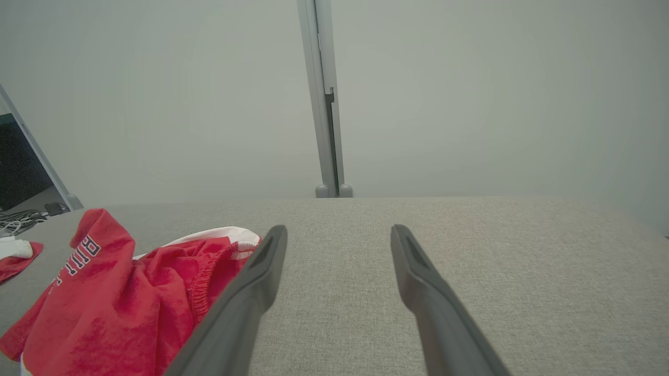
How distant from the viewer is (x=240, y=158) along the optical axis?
2.531 feet

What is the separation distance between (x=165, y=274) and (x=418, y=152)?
621mm

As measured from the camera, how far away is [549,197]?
1.281ft

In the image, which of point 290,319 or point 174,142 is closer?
point 290,319

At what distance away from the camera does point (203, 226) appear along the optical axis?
387mm

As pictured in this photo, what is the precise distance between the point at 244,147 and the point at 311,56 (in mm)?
312

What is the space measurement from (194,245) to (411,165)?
575 millimetres

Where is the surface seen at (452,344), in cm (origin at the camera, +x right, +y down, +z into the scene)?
(2.8, 3.3, 6.1)

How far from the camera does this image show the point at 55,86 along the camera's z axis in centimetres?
73.1

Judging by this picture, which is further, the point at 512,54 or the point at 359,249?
the point at 512,54

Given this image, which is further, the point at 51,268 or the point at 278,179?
the point at 278,179

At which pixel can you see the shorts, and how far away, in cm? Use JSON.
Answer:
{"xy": [125, 297], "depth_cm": 19.3}

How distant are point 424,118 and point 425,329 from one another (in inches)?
25.64

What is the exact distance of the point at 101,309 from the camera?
17.2 cm

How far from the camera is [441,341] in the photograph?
6.3 centimetres

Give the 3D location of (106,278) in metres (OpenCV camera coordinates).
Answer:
(-0.198, 0.062, 0.218)

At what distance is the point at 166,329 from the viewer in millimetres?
193

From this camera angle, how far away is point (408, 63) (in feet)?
1.901
